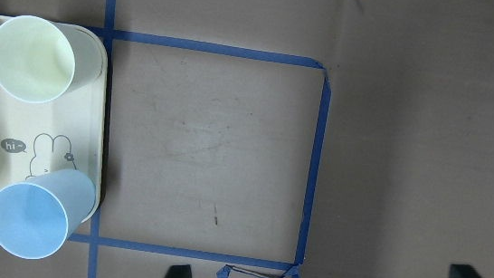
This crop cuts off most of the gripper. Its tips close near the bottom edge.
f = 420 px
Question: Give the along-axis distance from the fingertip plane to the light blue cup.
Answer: 29.0 cm

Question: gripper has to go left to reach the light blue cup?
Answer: yes

